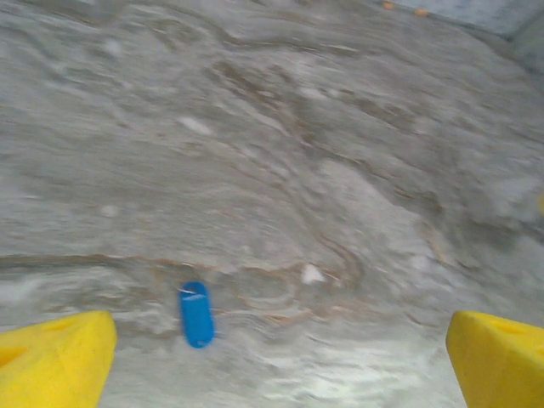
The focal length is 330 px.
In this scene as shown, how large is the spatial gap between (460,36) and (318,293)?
586 millimetres

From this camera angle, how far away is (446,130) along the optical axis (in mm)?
474

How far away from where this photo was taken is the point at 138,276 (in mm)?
250

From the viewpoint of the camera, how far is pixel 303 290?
296 mm

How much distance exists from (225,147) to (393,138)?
222mm

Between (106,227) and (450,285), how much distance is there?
344 millimetres

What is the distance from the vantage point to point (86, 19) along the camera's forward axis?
1.067 feet

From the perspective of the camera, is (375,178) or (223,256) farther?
(375,178)

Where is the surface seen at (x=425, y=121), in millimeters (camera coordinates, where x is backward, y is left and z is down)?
(-464, -209, -115)

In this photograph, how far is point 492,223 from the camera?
0.429m

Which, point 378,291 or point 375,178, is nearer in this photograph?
point 378,291

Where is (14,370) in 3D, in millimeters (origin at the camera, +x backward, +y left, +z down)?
(-62, 49, 31)

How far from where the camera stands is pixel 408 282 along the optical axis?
34.2cm

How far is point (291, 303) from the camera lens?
28.7cm

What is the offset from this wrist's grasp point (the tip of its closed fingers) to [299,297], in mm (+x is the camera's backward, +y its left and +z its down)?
(-199, -19, 47)

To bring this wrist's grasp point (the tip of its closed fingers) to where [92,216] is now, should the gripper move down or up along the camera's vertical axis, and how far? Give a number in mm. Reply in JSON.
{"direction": "up", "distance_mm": 26}

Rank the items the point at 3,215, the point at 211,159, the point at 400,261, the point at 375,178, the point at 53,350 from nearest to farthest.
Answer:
the point at 53,350 → the point at 3,215 → the point at 211,159 → the point at 400,261 → the point at 375,178

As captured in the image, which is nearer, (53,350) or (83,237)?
(53,350)

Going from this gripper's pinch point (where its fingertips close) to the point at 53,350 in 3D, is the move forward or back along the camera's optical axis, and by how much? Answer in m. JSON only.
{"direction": "back", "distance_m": 0.023}

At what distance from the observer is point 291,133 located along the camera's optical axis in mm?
363

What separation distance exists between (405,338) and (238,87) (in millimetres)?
306

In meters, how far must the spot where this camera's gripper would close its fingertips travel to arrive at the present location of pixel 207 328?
0.173

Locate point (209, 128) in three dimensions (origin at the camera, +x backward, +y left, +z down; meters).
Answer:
(-0.327, 0.065, -0.074)

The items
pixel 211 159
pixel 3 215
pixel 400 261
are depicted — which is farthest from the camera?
pixel 400 261

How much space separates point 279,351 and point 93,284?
149mm

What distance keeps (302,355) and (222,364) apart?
66 millimetres

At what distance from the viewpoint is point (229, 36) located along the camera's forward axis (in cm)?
38.9
